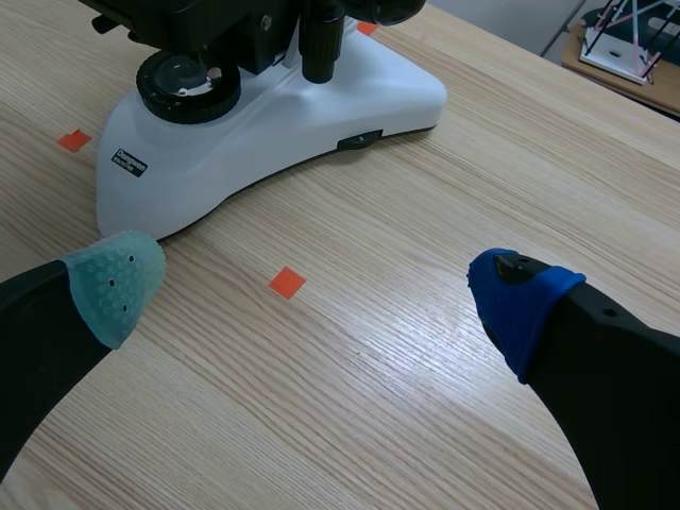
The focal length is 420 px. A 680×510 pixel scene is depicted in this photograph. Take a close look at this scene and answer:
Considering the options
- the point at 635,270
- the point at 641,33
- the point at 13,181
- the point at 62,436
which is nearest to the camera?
the point at 62,436

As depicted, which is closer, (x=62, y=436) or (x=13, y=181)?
(x=62, y=436)

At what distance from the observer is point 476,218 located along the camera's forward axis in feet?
1.135

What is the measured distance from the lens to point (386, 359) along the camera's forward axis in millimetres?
282

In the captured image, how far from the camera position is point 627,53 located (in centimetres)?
102.6

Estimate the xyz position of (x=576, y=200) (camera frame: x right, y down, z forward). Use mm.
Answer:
(205, -47, 368)

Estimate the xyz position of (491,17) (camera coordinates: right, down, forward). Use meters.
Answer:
(0.462, -0.753, 1.315)

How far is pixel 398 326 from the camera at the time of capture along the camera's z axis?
0.294 m

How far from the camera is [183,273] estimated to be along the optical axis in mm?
293

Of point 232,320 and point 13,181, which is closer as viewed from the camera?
point 232,320

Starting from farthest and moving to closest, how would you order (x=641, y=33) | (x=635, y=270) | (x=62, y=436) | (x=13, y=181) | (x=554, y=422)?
1. (x=641, y=33)
2. (x=635, y=270)
3. (x=13, y=181)
4. (x=554, y=422)
5. (x=62, y=436)

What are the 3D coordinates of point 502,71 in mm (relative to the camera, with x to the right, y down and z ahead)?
(165, -192, 438)

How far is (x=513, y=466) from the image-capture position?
26.0 cm

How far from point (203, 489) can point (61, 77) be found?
0.361 m

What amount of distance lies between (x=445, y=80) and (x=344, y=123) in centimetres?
16.0

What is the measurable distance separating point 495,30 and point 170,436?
1.486 meters

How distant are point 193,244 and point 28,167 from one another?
0.148 metres

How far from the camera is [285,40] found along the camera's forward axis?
0.271 metres

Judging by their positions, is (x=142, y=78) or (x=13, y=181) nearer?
(x=142, y=78)

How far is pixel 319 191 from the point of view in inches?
13.34

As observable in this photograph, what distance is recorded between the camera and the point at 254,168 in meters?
0.301

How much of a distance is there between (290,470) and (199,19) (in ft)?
0.781

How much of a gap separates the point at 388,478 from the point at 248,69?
0.276 m
